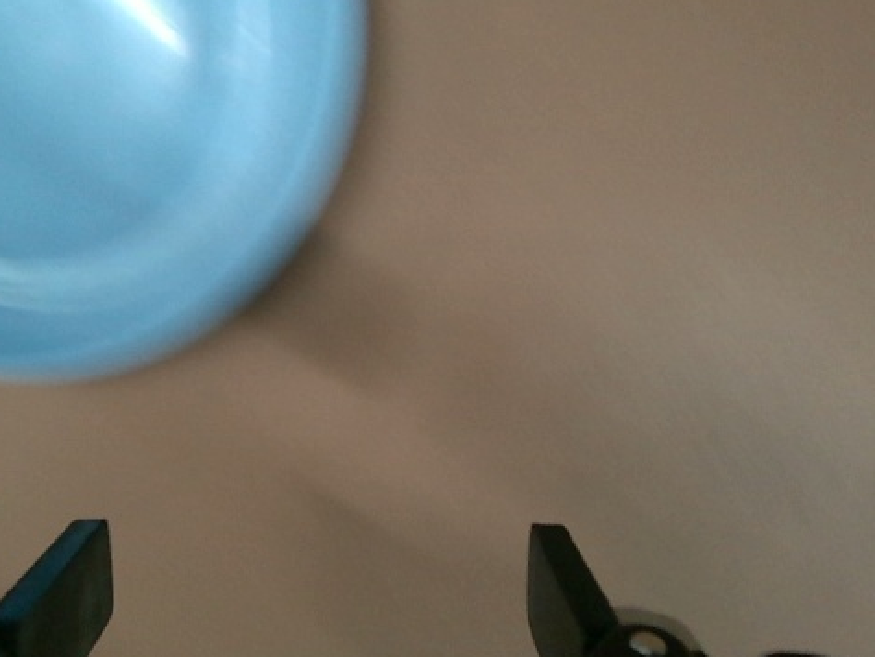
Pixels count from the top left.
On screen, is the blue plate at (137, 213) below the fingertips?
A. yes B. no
B
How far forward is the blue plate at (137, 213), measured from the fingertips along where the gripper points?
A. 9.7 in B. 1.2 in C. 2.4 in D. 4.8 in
C
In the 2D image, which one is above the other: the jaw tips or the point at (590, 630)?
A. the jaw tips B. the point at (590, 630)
A
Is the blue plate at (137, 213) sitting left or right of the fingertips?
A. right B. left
B
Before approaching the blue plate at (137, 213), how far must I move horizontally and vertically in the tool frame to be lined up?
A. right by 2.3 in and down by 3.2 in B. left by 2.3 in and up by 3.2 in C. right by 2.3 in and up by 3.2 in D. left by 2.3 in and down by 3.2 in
B
